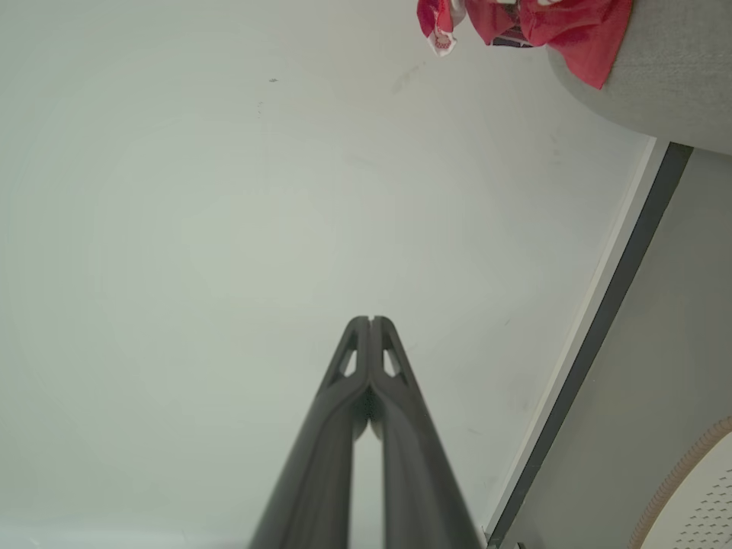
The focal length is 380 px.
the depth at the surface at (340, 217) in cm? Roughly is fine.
55 centimeters
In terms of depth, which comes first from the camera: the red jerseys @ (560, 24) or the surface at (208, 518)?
the red jerseys @ (560, 24)
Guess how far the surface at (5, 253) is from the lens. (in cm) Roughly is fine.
55 centimeters
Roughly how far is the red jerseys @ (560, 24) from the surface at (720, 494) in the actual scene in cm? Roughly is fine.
47 centimeters
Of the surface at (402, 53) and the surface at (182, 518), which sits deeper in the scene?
the surface at (182, 518)
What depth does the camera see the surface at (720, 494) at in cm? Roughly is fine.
34 centimeters
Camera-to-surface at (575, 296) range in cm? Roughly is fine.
63 centimeters
